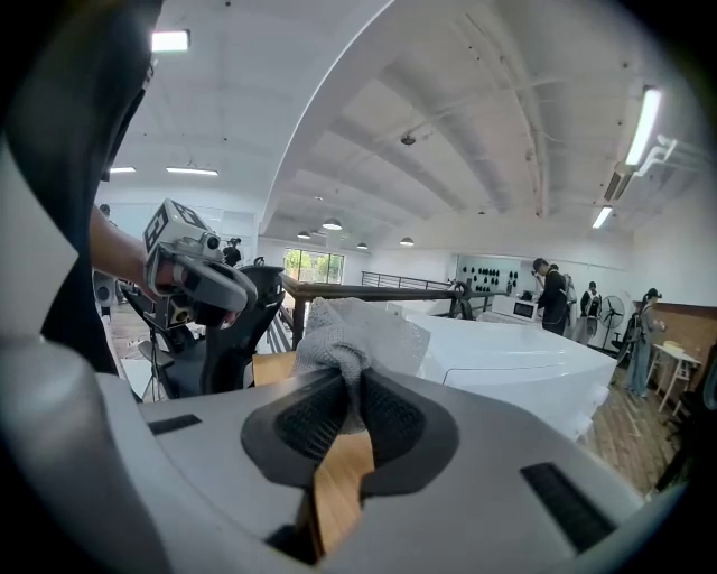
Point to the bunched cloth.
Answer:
(353, 342)

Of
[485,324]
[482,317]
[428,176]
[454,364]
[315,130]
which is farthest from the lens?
[428,176]

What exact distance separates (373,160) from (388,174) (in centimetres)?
64.5

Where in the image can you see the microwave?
(523,308)

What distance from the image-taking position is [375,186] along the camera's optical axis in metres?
4.670

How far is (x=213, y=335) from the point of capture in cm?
48.2

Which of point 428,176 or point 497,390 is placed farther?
point 428,176

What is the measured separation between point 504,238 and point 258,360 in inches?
262.01

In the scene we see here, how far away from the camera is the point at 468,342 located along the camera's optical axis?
0.961 ft

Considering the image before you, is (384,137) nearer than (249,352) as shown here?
No

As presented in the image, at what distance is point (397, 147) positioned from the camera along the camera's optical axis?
2978 mm

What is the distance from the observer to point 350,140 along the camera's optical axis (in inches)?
113.62

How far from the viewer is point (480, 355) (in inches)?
9.25

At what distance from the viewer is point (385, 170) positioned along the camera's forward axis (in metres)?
3.884

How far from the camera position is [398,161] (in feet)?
11.367

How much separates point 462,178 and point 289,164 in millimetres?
4203

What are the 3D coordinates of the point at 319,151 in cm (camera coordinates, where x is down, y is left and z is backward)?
(-309.8, 87.8, -325.3)

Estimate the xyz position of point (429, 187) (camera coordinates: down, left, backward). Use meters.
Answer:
(-2.871, -2.080, -4.310)

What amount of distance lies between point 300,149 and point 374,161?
3034 mm
